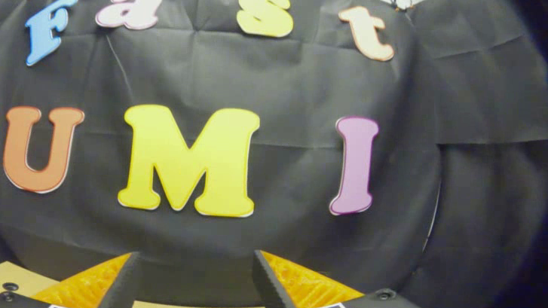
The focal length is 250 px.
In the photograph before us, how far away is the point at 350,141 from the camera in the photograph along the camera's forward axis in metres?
0.657

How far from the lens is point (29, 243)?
0.386 meters

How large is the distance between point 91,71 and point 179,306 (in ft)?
2.696

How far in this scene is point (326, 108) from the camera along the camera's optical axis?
657 mm

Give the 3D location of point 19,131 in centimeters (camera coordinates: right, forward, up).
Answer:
(-70.9, 40.0, 7.5)

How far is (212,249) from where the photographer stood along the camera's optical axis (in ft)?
1.860

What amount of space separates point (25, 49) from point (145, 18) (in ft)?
1.474

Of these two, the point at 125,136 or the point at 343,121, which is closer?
the point at 125,136

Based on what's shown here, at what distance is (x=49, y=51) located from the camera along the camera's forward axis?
436mm

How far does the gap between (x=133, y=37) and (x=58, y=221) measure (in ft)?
2.132

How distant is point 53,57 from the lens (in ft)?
1.470

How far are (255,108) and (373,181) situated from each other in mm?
418

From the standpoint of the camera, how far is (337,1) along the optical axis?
0.728m

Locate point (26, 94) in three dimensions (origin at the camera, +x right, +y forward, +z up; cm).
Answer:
(-70.5, 41.1, 21.1)

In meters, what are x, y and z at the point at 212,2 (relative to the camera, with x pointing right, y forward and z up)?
(-0.145, 0.604, 0.536)

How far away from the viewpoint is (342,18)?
71.0 centimetres

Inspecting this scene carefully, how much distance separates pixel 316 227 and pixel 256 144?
0.305 m

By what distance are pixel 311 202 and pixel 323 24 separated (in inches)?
24.74

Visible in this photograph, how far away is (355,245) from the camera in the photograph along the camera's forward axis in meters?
0.678

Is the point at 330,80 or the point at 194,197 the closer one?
the point at 194,197
